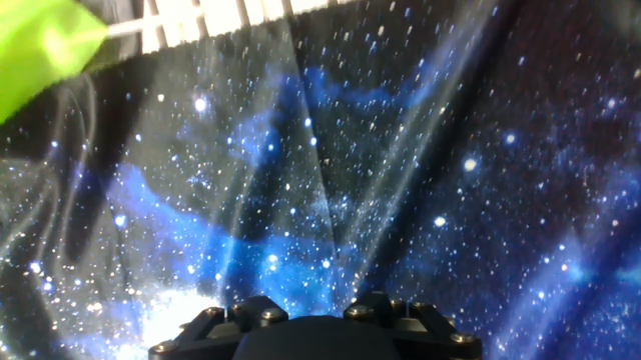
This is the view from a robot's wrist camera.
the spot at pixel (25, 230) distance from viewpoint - 44 centimetres
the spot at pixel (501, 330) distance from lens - 40 centimetres
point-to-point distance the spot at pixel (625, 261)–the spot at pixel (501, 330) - 11 centimetres
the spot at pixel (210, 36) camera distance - 39 centimetres
